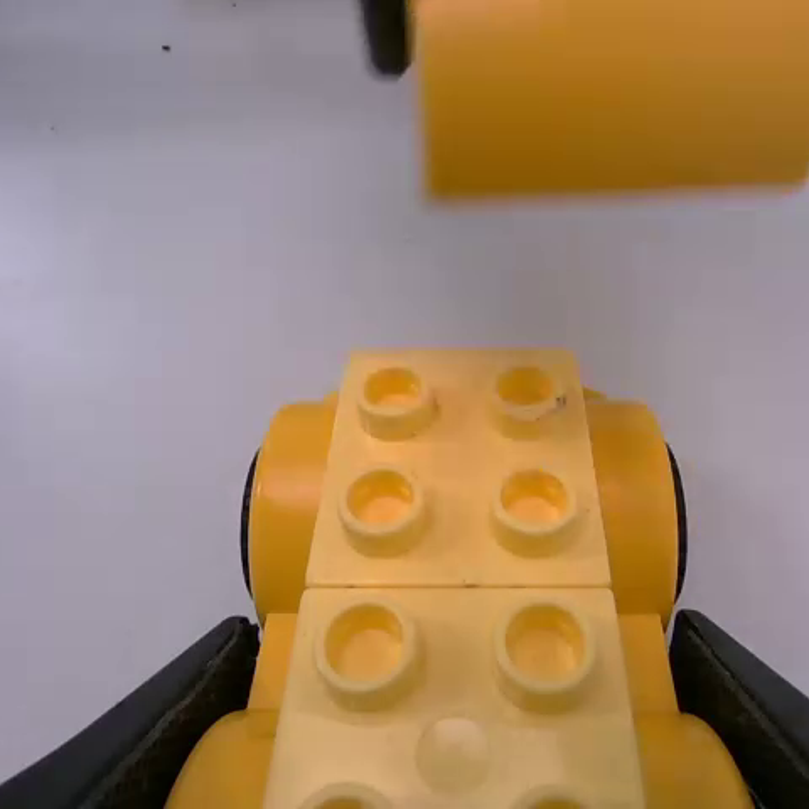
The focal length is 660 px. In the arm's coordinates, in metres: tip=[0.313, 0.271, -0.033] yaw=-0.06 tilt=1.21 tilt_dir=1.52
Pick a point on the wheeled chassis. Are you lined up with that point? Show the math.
Wheeled chassis: at (460, 548)
Going straight down, the gripper lands at: (465, 654)
Offset right in the picture ~ -0.001 m
Offset up in the picture ~ -0.002 m
Picture right, in the arm's axes = (cos(yaw), sin(yaw)) = (cos(-0.06), sin(-0.06)) = (0.998, -0.060)
Picture up, in the arm's axes = (-sin(yaw), cos(yaw)) = (0.060, 0.998)
Move = offset right * picture right + offset up * picture up = -0.001 * (0.998, -0.060) + (-0.002) * (0.060, 0.998) = (-0.001, -0.002) m
New position = tip + move = (0.313, 0.271) + (-0.001, -0.002) = (0.312, 0.269) m
Distance to move = sqrt((-0.001)**2 + (-0.002)**2) = 0.002 m
Lined up (within 0.02 m)? 0.002 < 0.02, so yes
